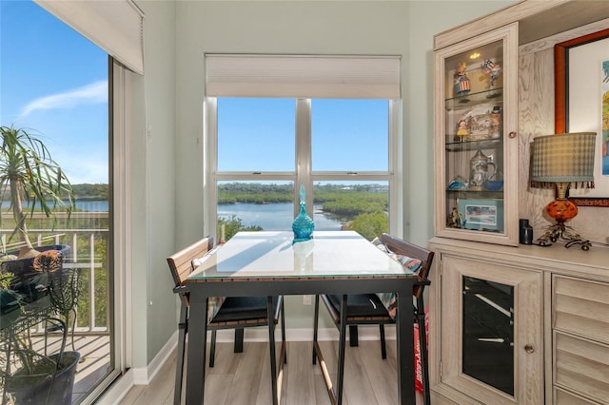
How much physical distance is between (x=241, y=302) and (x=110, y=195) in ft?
3.38

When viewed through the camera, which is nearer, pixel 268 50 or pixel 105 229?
pixel 105 229

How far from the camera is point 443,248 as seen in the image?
5.15 ft

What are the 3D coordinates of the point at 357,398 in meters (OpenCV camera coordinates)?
(0.32, 1.17, 1.61)

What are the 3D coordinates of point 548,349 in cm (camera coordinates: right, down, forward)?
(113, 68, 124)

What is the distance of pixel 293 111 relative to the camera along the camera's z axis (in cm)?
236

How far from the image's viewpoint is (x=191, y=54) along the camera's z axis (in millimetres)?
2205

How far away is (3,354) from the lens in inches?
39.1

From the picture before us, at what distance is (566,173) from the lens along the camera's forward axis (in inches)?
55.8

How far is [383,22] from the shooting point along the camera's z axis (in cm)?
223

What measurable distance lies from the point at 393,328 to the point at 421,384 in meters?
0.64

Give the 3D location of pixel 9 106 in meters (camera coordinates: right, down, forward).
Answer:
(-1.09, -0.36, 1.00)

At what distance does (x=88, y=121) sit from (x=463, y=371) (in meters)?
2.47

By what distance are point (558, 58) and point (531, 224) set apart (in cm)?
97

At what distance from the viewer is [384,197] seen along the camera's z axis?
241cm

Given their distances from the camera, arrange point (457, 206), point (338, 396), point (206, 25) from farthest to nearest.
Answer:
1. point (206, 25)
2. point (457, 206)
3. point (338, 396)

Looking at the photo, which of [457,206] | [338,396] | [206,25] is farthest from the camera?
[206,25]

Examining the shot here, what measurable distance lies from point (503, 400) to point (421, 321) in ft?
1.83

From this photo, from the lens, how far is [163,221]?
6.56 ft

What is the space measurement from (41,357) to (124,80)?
1526 mm

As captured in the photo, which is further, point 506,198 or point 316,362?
point 316,362

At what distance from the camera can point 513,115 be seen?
56.4 inches

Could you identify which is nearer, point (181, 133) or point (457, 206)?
point (457, 206)
